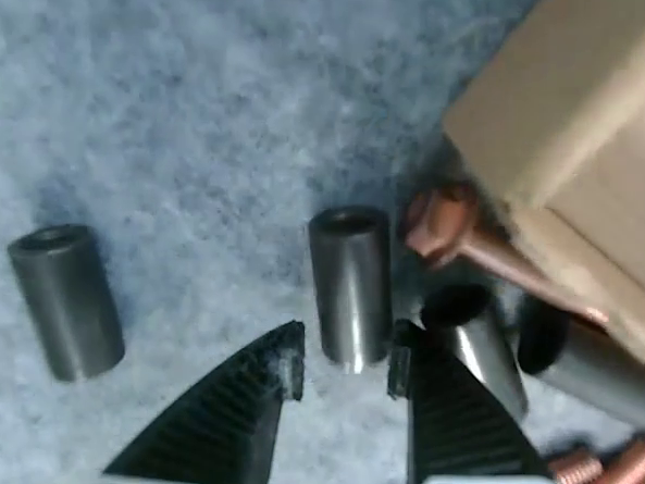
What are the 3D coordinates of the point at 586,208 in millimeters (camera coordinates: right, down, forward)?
(61, -8, 111)

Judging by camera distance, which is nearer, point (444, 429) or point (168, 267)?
point (444, 429)

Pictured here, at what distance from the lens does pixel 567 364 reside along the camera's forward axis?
4.55 inches

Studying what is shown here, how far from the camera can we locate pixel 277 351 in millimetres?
109

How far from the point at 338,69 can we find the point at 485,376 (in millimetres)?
78

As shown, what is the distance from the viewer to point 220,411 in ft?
0.310

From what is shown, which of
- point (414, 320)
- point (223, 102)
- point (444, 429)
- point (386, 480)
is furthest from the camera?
point (386, 480)

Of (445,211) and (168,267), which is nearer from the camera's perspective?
(445,211)

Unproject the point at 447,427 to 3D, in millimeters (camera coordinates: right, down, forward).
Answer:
(22, 33, 85)

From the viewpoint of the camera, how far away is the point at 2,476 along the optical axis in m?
0.158

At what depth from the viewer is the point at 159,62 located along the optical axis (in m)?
0.104

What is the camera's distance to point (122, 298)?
12.8 cm

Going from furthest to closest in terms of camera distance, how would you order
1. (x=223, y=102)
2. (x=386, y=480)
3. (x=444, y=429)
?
(x=386, y=480) → (x=223, y=102) → (x=444, y=429)

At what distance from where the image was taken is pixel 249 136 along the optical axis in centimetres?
10.9

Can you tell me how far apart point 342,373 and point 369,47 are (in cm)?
8.4

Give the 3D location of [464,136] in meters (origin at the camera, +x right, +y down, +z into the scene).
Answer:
(0.025, -0.019, 0.087)

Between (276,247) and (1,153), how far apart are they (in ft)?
0.213

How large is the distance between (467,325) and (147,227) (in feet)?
0.259

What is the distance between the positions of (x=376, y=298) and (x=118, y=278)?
65 mm

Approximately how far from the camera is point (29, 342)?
13.5 cm

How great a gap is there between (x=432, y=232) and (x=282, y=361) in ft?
0.141

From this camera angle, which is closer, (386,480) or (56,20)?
(56,20)

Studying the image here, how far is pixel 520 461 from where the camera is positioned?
7.7 cm
